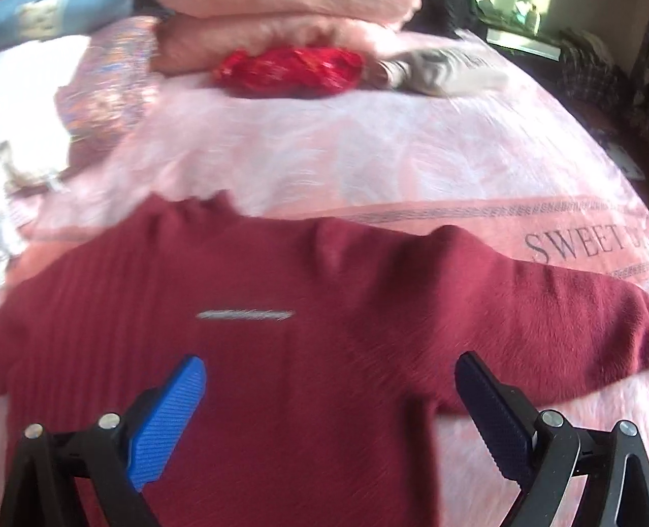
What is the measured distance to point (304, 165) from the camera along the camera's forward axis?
1.225ft

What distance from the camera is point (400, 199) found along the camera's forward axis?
32.9 cm

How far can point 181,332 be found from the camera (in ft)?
0.833

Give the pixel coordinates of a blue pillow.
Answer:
(35,15)

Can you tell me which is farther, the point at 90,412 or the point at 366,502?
the point at 90,412

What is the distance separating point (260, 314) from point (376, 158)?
24.0 centimetres

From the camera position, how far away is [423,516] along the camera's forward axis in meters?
0.159

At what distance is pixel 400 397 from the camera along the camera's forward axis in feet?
0.687

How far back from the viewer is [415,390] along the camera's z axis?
8.24 inches

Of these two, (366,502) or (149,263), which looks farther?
(149,263)

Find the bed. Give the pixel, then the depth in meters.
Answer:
[381,163], 0.365 meters

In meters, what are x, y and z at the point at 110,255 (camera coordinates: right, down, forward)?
(-0.252, -0.010, 0.307)

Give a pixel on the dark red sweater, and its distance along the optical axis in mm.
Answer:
(279, 376), 229 mm

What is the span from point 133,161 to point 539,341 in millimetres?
598

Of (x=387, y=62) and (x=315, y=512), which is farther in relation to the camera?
(x=387, y=62)

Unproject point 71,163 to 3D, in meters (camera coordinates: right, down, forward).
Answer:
(-0.407, -0.161, 0.360)

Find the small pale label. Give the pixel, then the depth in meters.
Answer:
(245, 314), 0.260 meters

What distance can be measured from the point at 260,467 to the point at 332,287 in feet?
0.523

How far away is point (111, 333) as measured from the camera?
10.03 inches

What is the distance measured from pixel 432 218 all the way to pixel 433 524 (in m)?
0.284

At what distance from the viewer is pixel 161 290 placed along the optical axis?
0.910ft
